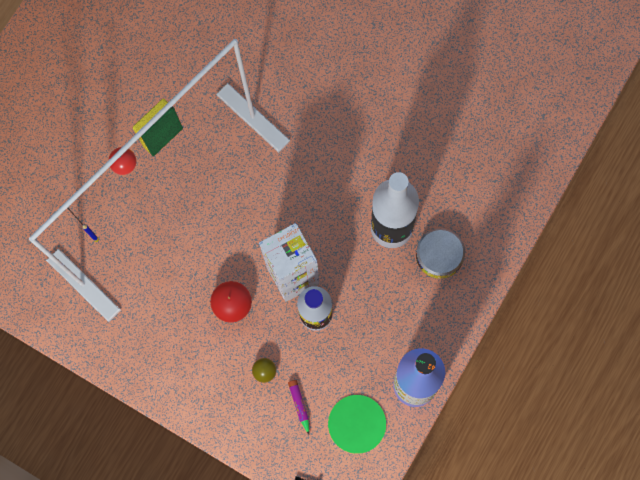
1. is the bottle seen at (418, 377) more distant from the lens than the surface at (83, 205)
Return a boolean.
False
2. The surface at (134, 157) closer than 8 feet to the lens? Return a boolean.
True
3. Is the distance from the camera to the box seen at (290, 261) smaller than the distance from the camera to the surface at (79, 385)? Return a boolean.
True
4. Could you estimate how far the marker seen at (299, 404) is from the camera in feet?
6.9 feet.
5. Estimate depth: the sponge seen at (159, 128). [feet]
6.2 feet.
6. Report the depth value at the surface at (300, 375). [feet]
7.0 feet.
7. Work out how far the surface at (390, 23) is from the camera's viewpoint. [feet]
7.4 feet.
